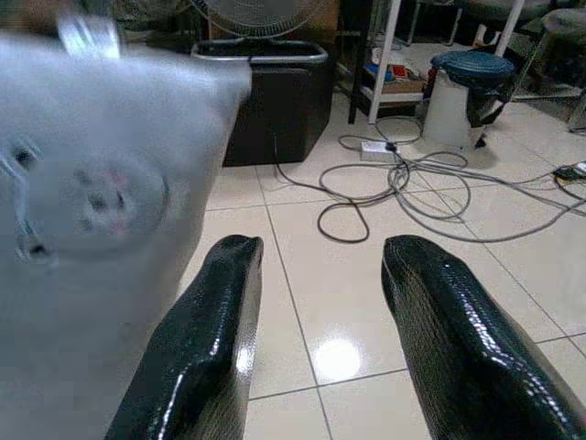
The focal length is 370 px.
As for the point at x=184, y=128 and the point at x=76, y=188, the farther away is the point at x=184, y=128.
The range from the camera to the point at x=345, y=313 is 0.784 metres.
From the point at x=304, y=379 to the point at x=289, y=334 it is 0.095 metres.
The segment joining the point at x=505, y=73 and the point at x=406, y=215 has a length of 0.577 metres.
